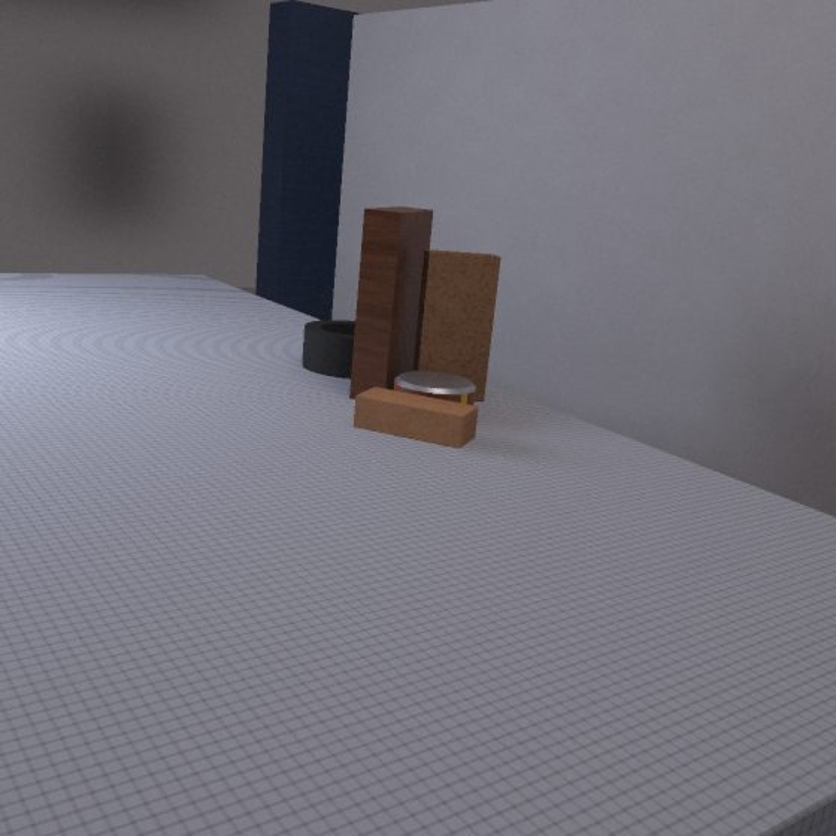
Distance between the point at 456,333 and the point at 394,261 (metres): 0.113
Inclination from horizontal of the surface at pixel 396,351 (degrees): 90
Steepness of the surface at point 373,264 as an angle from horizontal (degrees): 90
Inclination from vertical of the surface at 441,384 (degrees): 88
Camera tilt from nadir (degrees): 75
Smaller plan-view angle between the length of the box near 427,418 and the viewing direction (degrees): 70
